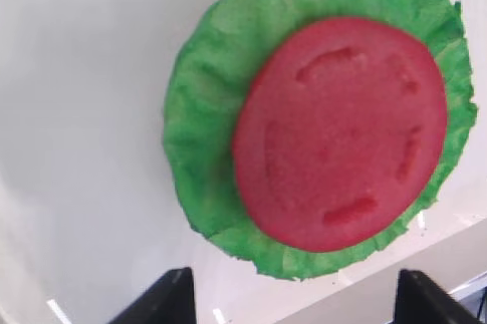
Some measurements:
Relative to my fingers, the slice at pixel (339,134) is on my right.
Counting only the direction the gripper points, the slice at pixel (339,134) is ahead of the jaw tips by 59 mm.
